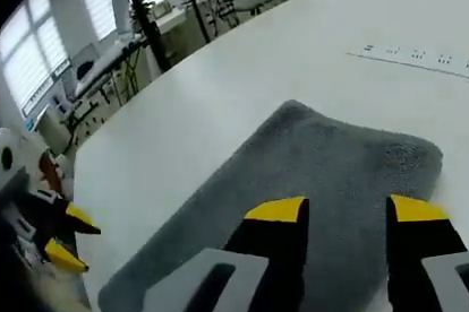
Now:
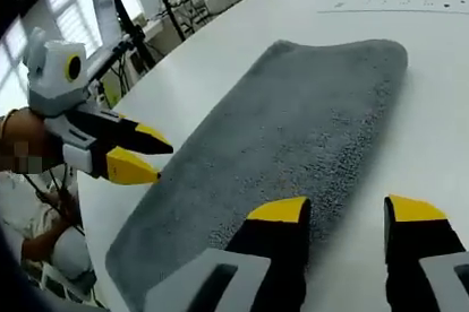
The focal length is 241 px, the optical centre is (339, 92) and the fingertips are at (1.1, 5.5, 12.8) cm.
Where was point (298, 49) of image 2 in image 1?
[313, 118]
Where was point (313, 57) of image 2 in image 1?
[329, 137]
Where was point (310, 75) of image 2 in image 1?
[321, 165]
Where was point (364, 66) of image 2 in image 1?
[389, 168]
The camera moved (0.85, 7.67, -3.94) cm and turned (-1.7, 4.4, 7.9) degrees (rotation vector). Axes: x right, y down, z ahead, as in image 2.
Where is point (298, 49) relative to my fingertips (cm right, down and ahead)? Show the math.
Same point in image 1: (313, 118)
Lens distortion: small
With the camera's turn undone = (313, 118) rotated by (1.7, -4.4, -7.9) degrees = (298, 116)
Shift in y = 116 − 49 = 67 px
Pixels from centre = 116 − 92 = 24 px
Depth = (focal length × move down − pixels from centre × move ahead) ÷ shift = (241 × 7.67 − 24 × (-3.94)) ÷ 67 = (1848.47 − (-94.56)) ÷ 67 = 1943.03 ÷ 67 = 29.0 cm
Right of the camera ≈ -5.1 cm
Down from the camera ≈ -5.4 cm
Offset = (right, down, depth) − fingertips = (-5.1, -5.4, 29.0) − (1.1, 5.5, 12.8) = (-6.2, -10.9, 16.2) cm
Would the fingertips close on that exact spot? no
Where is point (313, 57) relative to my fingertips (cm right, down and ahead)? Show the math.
Same point in image 1: (329, 137)
Lens distortion: small
With the camera's turn undone = (329, 137) rotated by (1.7, -4.4, -7.9) degrees = (316, 132)
Shift in y = 132 − 57 = 75 px
Pixels from centre = 132 − 92 = 40 px
Depth = (focal length × move down − pixels from centre × move ahead) ÷ shift = (241 × 7.67 − 40 × (-3.94)) ÷ 75 = (1848.47 − (-157.6)) ÷ 75 = 2006.07 ÷ 75 = 26.7 cm
Right of the camera ≈ -3.0 cm
Down from the camera ≈ -4.0 cm
Offset = (right, down, depth) − fingertips = (-3.0, -4.0, 26.7) − (1.1, 5.5, 12.8) = (-4.1, -9.5, 13.9) cm
Would the fingertips close on that exact spot? no
